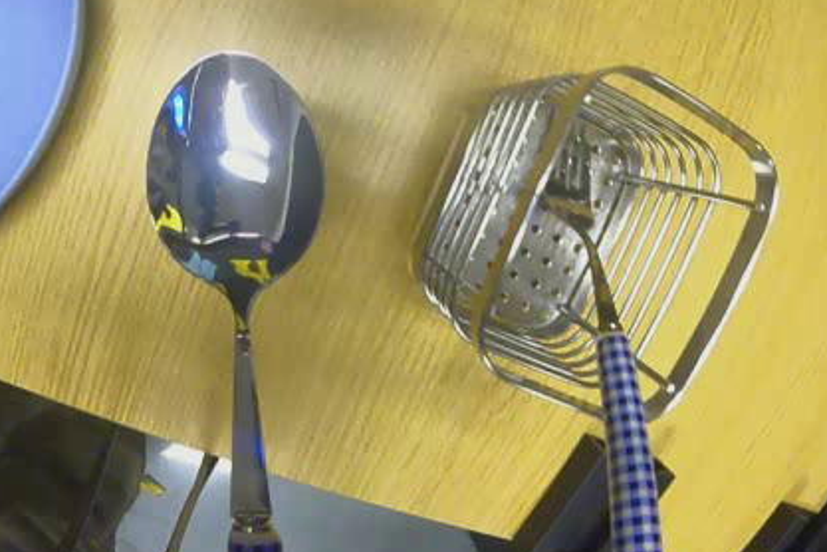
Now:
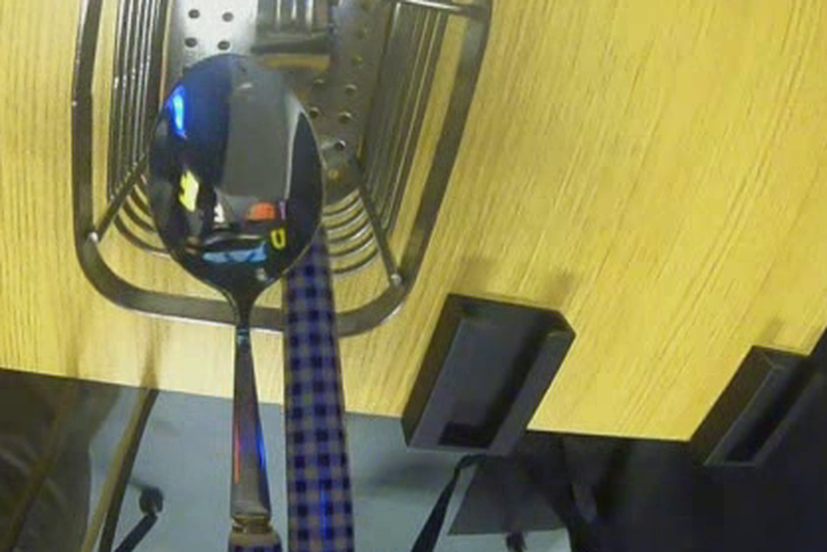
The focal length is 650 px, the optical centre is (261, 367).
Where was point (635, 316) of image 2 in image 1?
[708, 468]
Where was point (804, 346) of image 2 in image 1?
[816, 505]
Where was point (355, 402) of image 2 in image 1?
[462, 517]
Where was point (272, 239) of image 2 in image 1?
moved
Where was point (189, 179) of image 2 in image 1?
moved
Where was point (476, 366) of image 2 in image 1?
[590, 496]
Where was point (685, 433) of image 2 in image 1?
out of view
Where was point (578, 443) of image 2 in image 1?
out of view
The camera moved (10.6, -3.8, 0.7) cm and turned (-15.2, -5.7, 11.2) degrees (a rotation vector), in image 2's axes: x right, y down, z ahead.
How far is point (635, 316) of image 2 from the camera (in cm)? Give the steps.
Match in image 1: (708, 468)
Lens distortion: too large to triangulate
Estimated depth ≈ 27.0 cm
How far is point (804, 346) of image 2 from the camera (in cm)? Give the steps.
Match in image 1: (816, 505)
Lens distortion: too large to triangulate
Estimated depth ≈ 27.6 cm
